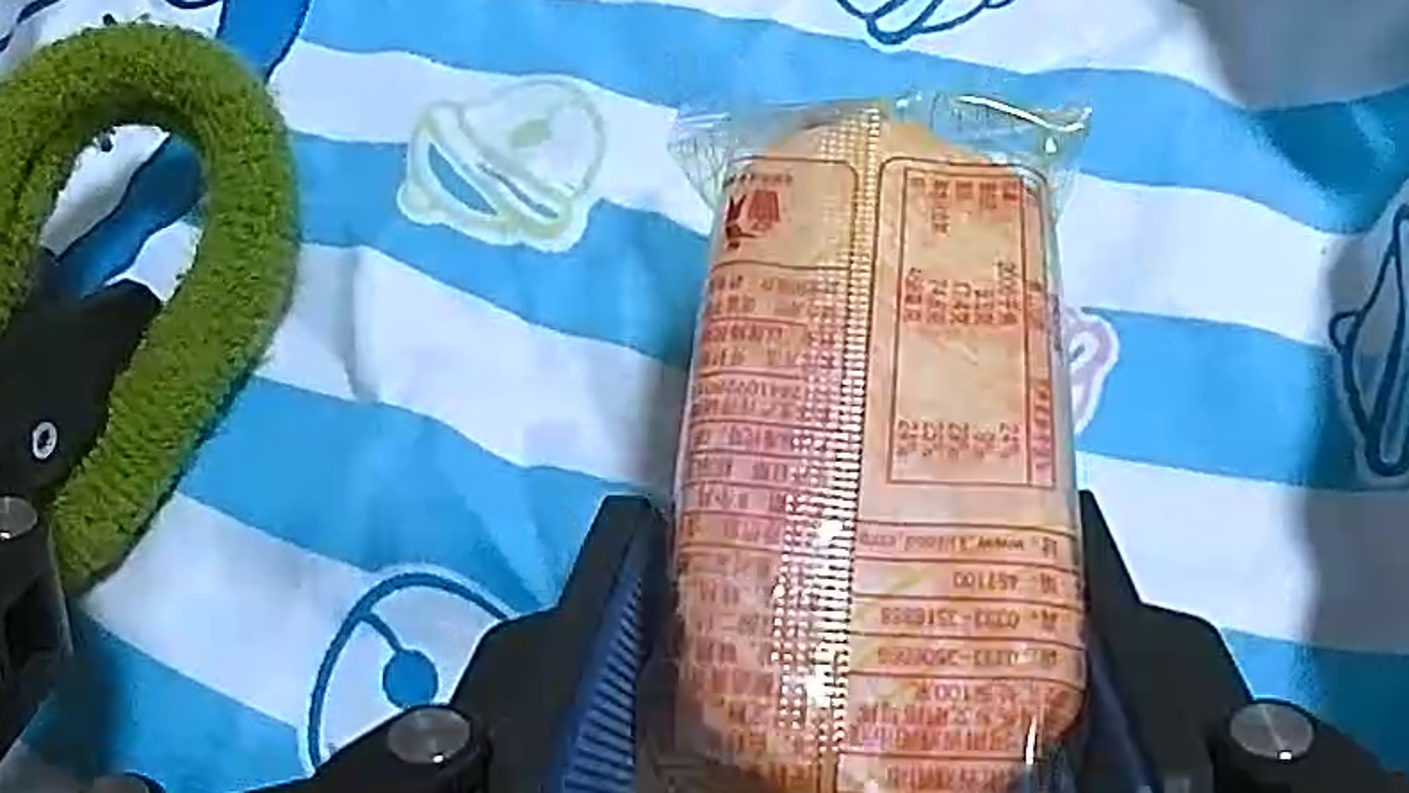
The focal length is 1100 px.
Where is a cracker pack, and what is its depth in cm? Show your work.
Position in the image: (882, 423)
Edge pixels: (673, 536), (1078, 519)
Size in pixels = sqrt((1078 - 673)^2 + (536 - 519)^2) = 405 px
Physical size ≈ 3.8 cm
Distance from the camera = focal length * physical size / size in pixels = 1100 * 3.8 / 405 = 10.3 cm
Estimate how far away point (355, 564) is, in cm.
12.5
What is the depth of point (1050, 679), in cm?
8.9
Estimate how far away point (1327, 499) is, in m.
0.134
